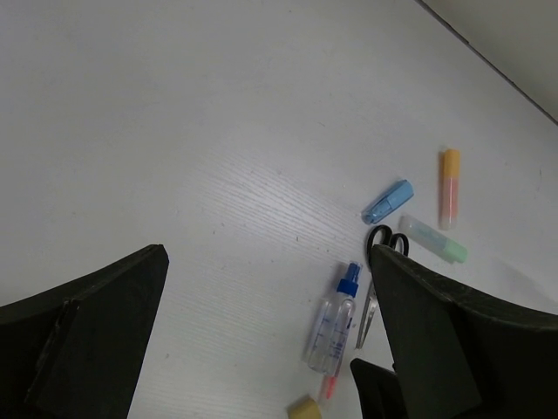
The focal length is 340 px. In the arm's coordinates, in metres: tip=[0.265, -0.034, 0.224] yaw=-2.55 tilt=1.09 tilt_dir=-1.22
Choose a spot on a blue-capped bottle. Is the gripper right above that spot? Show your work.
Blue-capped bottle: pixel (328, 340)
Where the gripper would land: (188, 259)
Offset right in the image ≈ 0.151 m
Offset up in the image ≈ -0.089 m
Image right, in the arm's axes = (cos(yaw), sin(yaw)) = (cos(-2.55), sin(-2.55)) = (-0.830, -0.558)
Image up, in the arm's axes = (-sin(yaw), cos(yaw)) = (0.558, -0.830)
Move = offset right · image right + offset up · image up = 0.151 · (-0.830, -0.558) + (-0.089) · (0.558, -0.830) = (-0.175, -0.010) m
Target = tip + move = (0.265, -0.034) + (-0.175, -0.010) = (0.090, -0.044) m
Length of the move = √((-0.175)² + (-0.010)²) = 0.175 m
Lined up (within 0.02 m)? 0.175 ≥ 0.02, so no
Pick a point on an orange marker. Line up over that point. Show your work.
Orange marker: pixel (452, 156)
Where the gripper would land: (188, 259)
Offset right in the image ≈ 0.368 m
Offset up in the image ≈ 0.146 m
Image right, in the arm's axes = (cos(yaw), sin(yaw)) = (cos(-2.55), sin(-2.55)) = (-0.830, -0.558)
Image up, in the arm's axes = (-sin(yaw), cos(yaw)) = (0.558, -0.830)
Move = offset right · image right + offset up · image up = 0.368 · (-0.830, -0.558) + 0.146 · (0.558, -0.830) = (-0.224, -0.327) m
Target = tip + move = (0.265, -0.034) + (-0.224, -0.327) = (0.041, -0.361) m
Length of the move = √((-0.224)² + (-0.327)²) = 0.396 m
Lined up before moving (within 0.02 m)? 0.396 ≥ 0.02, so no
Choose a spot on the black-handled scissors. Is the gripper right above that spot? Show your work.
Black-handled scissors: pixel (388, 235)
Where the gripper would land: (188, 259)
Offset right in the image ≈ 0.254 m
Offset up in the image ≈ 0.030 m
Image right, in the arm's axes = (cos(yaw), sin(yaw)) = (cos(-2.55), sin(-2.55)) = (-0.830, -0.558)
Image up, in the arm's axes = (-sin(yaw), cos(yaw)) = (0.558, -0.830)
Move = offset right · image right + offset up · image up = 0.254 · (-0.830, -0.558) + 0.030 · (0.558, -0.830) = (-0.194, -0.167) m
Target = tip + move = (0.265, -0.034) + (-0.194, -0.167) = (0.071, -0.201) m
Length of the move = √((-0.194)² + (-0.167)²) = 0.256 m
Lined up (within 0.02 m)? 0.256 ≥ 0.02, so no
